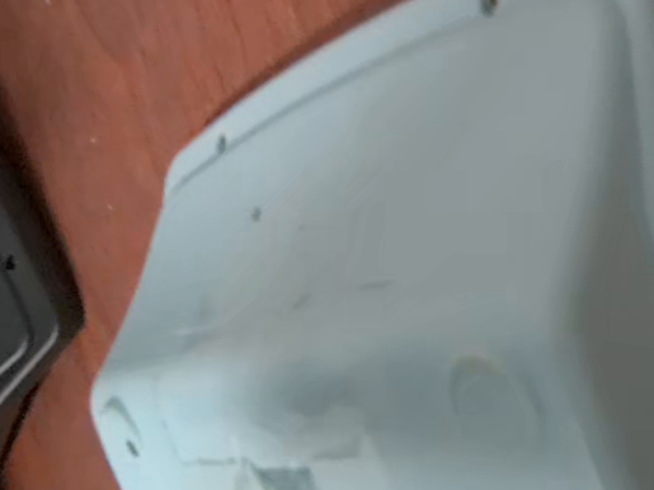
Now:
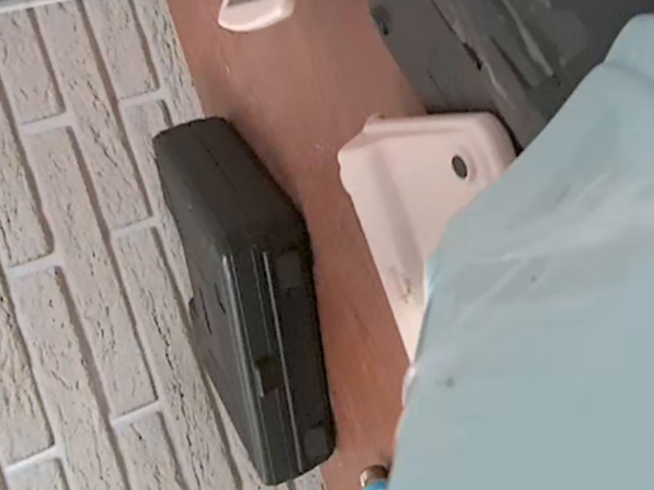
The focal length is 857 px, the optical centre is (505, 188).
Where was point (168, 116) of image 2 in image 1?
out of view
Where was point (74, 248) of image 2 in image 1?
out of view
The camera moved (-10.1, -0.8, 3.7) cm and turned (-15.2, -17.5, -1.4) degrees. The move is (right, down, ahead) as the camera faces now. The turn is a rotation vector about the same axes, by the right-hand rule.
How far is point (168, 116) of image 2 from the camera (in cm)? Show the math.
Same point in image 1: out of view, so can't triangulate
Estimated depth: about 87.4 cm
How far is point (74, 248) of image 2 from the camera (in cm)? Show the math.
Same point in image 1: out of view, so can't triangulate
Estimated depth: about 82.1 cm
